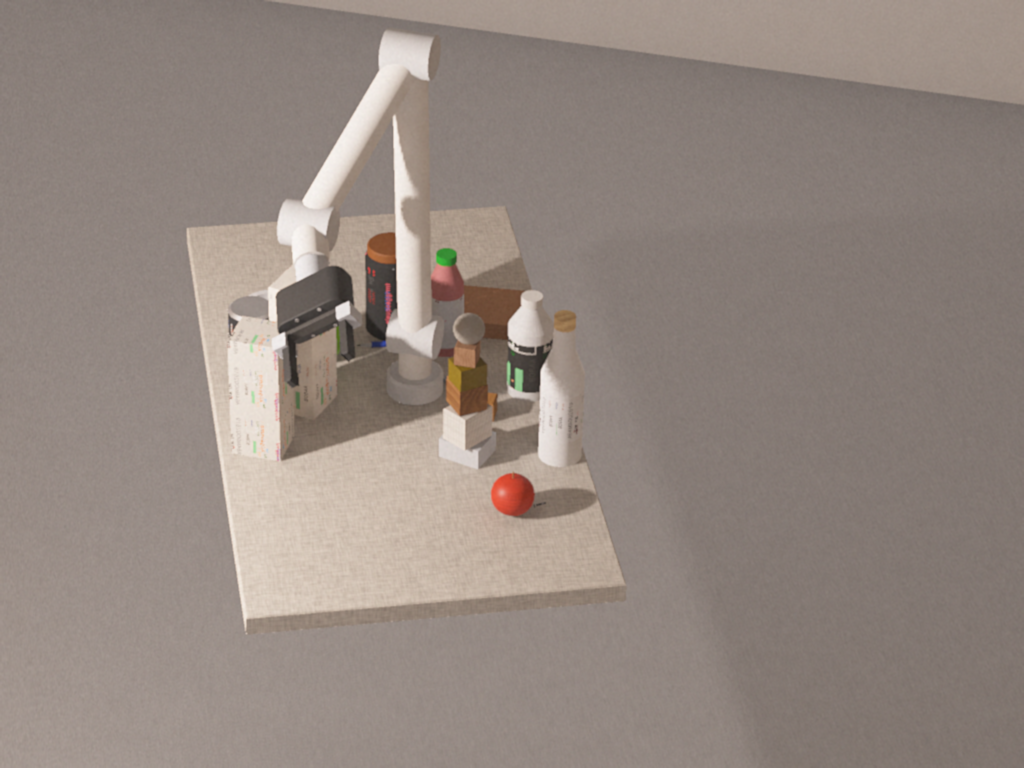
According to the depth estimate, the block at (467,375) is 13.5 feet from the camera.
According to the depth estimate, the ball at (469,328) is 13.4 feet from the camera.
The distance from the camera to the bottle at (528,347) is 14.0 feet.
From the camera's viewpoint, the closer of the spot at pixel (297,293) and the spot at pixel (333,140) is the spot at pixel (297,293).
